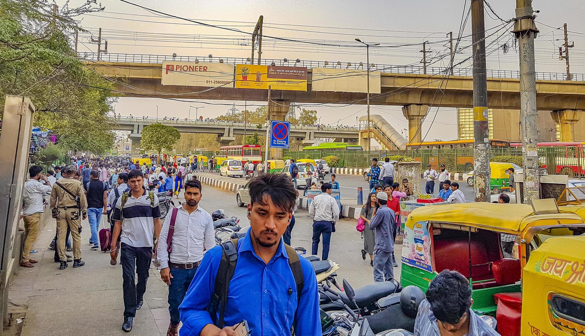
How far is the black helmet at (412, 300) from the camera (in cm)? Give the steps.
Endpoints: (417, 286), (403, 313)
True span ≈ 23.1 cm
Span in the image = √((417 − 403)² + (313 − 286)²) = 30 px
Focal length ≈ 390 px
Depth = focal length × true span ÷ span in the image = 390 × 23.1 ÷ 30 = 300.3 cm
